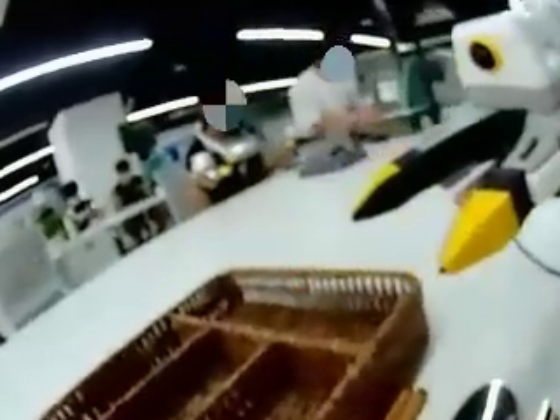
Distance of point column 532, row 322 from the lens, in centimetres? ~30.8 centimetres
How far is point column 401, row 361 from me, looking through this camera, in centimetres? ~27.0 centimetres
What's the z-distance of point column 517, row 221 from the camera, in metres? ~0.178 metres
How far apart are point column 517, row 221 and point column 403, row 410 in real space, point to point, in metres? ~0.158 metres
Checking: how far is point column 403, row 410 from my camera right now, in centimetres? ~22.9 centimetres
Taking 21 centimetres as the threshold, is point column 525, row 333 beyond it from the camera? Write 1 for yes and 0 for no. 1
